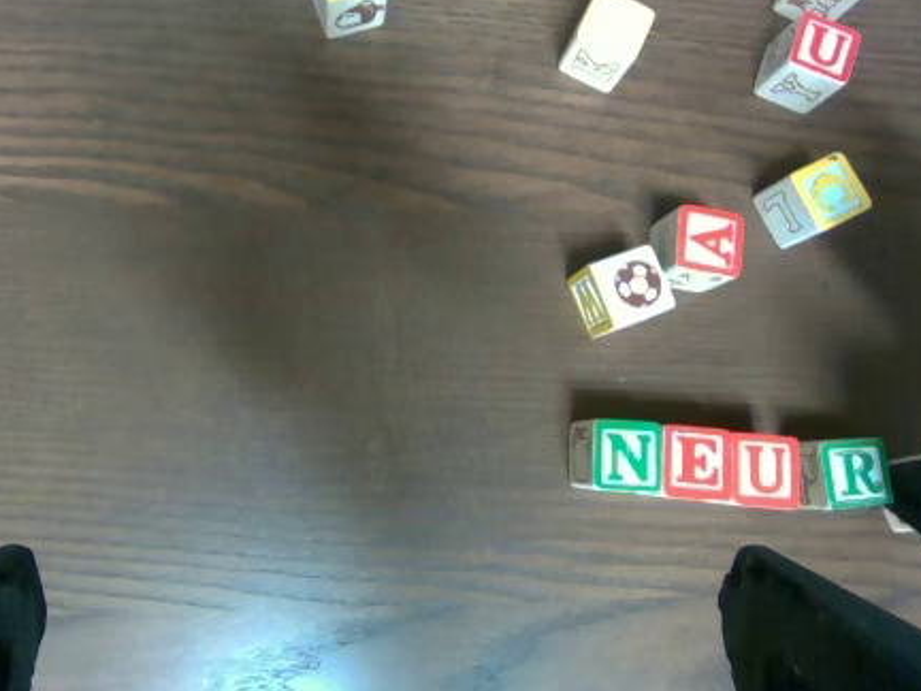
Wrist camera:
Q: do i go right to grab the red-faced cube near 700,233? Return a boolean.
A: true
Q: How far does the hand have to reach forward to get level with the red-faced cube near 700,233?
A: roughly 0.225 meters
